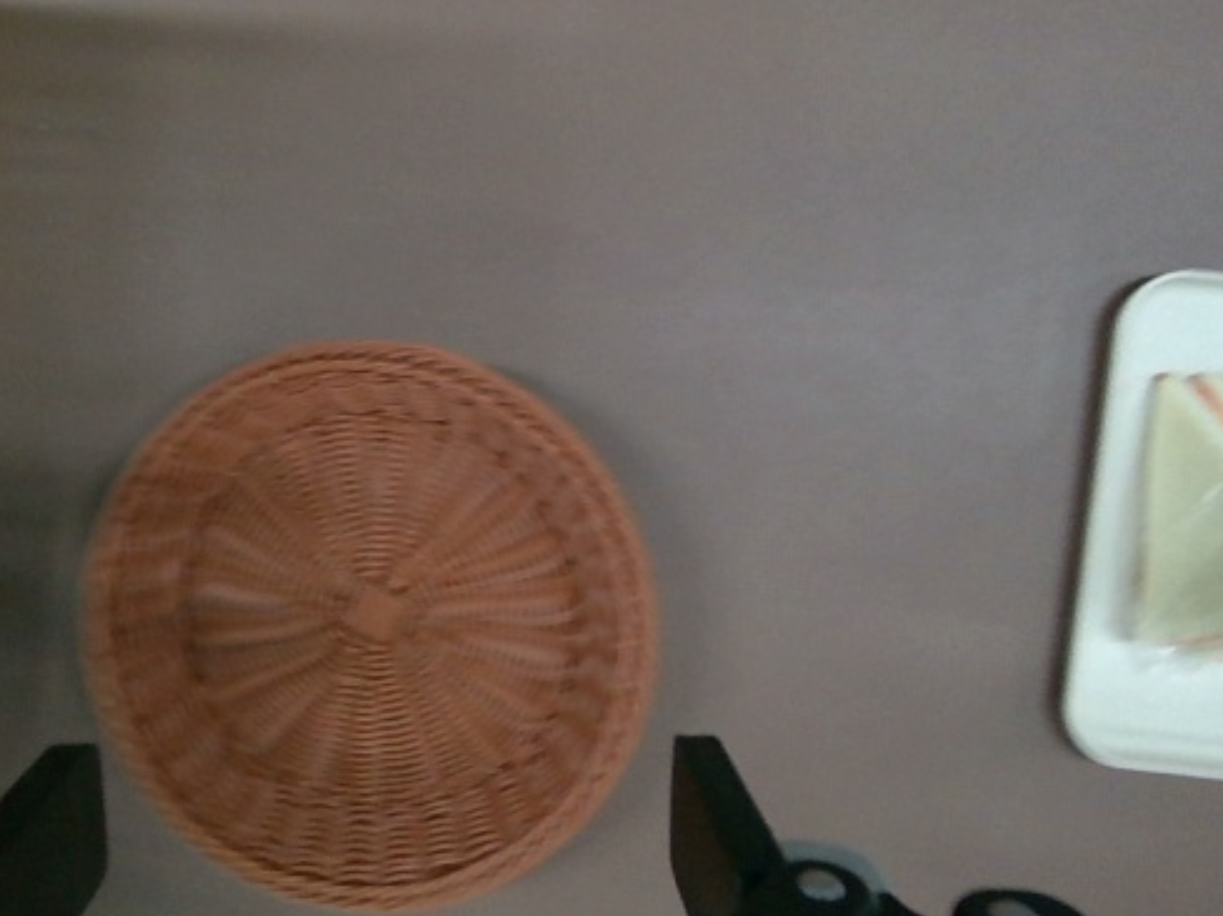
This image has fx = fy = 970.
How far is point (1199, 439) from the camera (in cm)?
51.3
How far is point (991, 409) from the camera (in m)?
0.521
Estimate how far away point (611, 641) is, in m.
0.500
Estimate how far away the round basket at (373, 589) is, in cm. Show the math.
True size ≈ 29.1 cm
Edges: (86, 626), (654, 626)
Apparent size = 654 - 86 = 568 px
Depth = focal length · true size / apparent size = 970 · 29.1 / 568 = 49.7 cm
